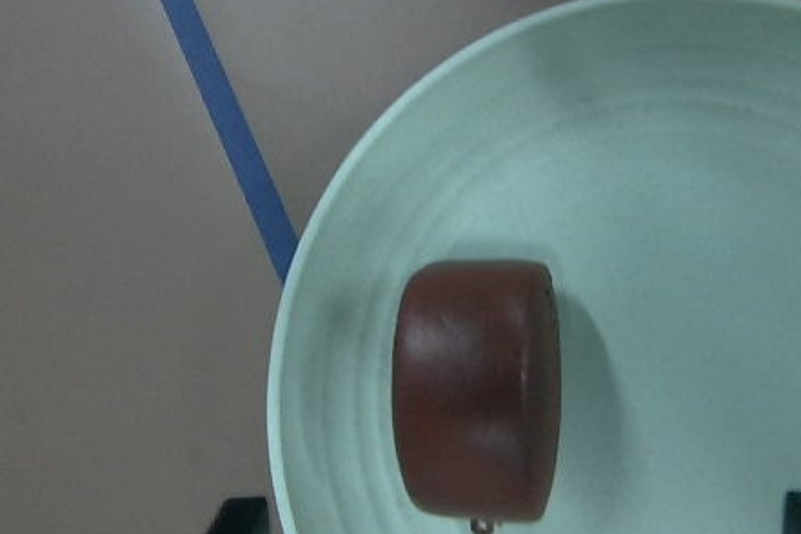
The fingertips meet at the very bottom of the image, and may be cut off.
fingertip-to-pale green plate at <741, 246> distance ... 98 mm
TCP lateral offset to the dark reddish-brown bun at <478, 389> ... 7 mm left
the dark reddish-brown bun at <478, 389> z-depth ... 187 mm
